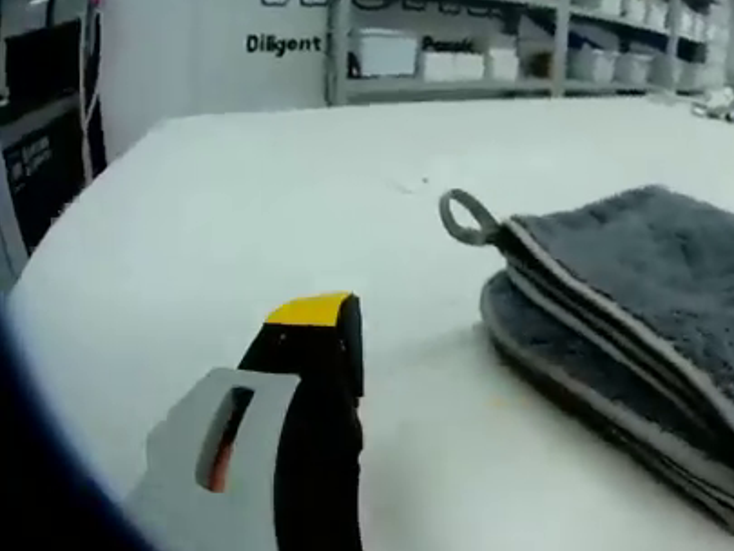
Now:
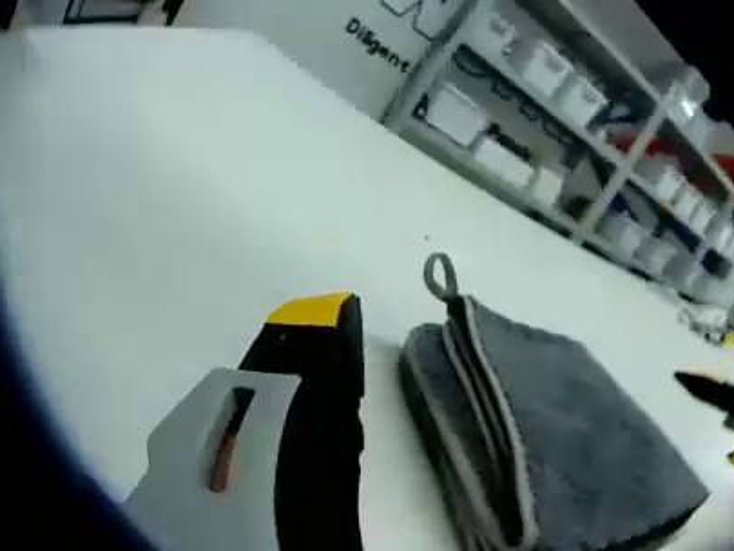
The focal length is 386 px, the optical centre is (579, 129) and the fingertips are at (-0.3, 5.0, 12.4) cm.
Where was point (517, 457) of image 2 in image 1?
[691, 374]
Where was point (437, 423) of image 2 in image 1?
[578, 393]
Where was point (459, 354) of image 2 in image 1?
[547, 294]
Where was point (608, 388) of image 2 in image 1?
[713, 220]
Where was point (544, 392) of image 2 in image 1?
[660, 272]
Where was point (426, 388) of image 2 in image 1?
[539, 360]
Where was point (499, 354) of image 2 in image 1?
[588, 264]
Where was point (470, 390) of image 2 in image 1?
[586, 330]
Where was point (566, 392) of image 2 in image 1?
[680, 255]
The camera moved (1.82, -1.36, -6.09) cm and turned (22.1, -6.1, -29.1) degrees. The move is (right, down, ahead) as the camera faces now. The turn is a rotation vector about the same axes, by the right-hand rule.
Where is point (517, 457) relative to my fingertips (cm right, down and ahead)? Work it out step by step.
In image 1: (691, 374)
Lens distortion: too large to triangulate
Depth ≈ 12.3 cm
Right of the camera ≈ -2.7 cm
Down from the camera ≈ 14.6 cm
From the fingertips = (right, down, depth) − fingertips = (-2.7, 14.6, 12.3) − (-0.3, 5.0, 12.4) = (-2.4, 9.6, -0.1) cm
Between the fingers? no
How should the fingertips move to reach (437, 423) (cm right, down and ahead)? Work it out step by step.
In image 1: (578, 393)
Lens distortion: too large to triangulate
Depth ≈ 14.0 cm
Right of the camera ≈ -7.0 cm
Down from the camera ≈ 14.6 cm
From the fingertips = (right, down, depth) − fingertips = (-7.0, 14.6, 14.0) − (-0.3, 5.0, 12.4) = (-6.7, 9.6, 1.6) cm
Between the fingers? no
